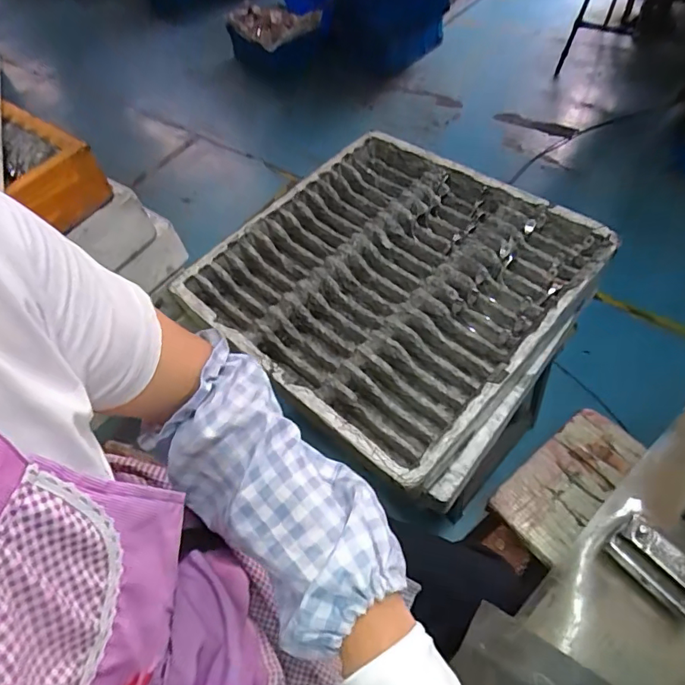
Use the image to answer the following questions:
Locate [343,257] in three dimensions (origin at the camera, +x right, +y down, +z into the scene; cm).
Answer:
(0.2, -14.9, 84.2)

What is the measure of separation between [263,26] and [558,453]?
2.489 m

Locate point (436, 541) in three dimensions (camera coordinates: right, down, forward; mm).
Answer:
(128, 271, 651)

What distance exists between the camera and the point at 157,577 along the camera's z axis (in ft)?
0.984

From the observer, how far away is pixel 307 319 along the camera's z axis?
793 millimetres

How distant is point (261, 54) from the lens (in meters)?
2.319

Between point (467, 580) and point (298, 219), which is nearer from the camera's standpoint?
point (467, 580)

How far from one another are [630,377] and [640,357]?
2.75 inches

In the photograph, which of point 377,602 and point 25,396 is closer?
point 25,396

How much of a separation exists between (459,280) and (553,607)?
0.498m

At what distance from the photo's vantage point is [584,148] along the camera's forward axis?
1.947 metres

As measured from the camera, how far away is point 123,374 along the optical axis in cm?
30.4

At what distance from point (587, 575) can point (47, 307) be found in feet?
1.480

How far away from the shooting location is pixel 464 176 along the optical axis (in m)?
0.917

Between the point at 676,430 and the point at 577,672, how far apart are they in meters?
0.238

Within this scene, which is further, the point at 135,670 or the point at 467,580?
the point at 467,580

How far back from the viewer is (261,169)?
6.935 feet

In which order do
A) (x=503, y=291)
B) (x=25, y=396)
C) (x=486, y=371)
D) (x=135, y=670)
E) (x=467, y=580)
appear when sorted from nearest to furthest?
1. (x=25, y=396)
2. (x=135, y=670)
3. (x=467, y=580)
4. (x=486, y=371)
5. (x=503, y=291)

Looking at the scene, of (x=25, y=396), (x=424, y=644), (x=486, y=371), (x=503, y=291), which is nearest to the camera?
(x=25, y=396)

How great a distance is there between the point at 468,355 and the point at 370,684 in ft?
1.674

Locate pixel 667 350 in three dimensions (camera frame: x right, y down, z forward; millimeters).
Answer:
(946, 23, 1394)

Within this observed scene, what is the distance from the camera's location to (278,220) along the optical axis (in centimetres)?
91.0

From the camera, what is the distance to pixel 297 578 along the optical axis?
1.071 ft
